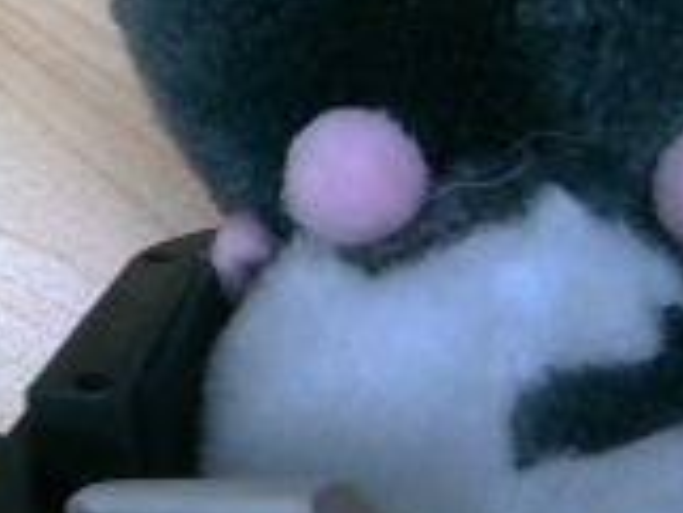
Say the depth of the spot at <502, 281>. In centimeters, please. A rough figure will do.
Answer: ~7 cm.
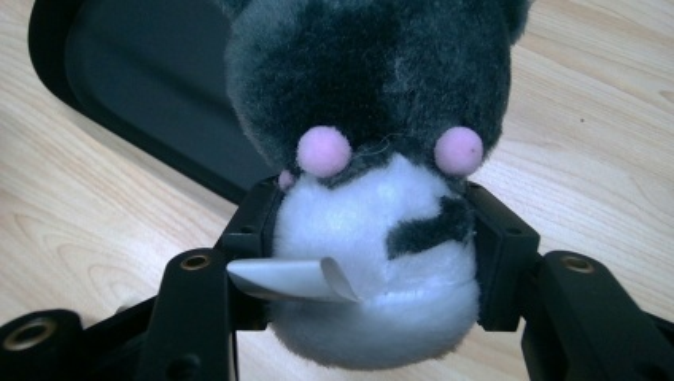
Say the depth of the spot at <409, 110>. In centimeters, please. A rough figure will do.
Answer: ~7 cm.
